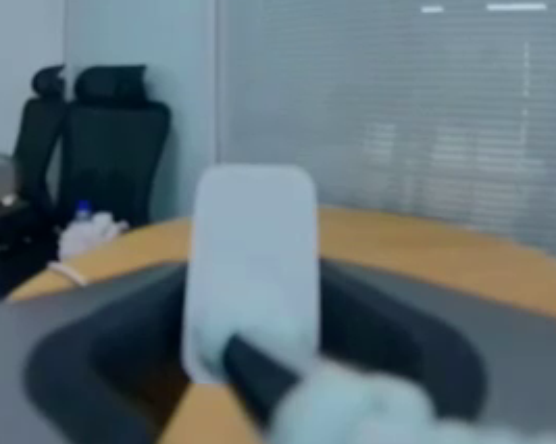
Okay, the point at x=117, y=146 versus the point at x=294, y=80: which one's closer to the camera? point at x=294, y=80
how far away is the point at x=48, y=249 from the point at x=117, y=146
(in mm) 532
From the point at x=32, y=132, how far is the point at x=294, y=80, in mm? 1299
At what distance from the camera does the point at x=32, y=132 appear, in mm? 1222
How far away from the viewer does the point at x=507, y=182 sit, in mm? 691
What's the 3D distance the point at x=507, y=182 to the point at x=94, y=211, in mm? 1308
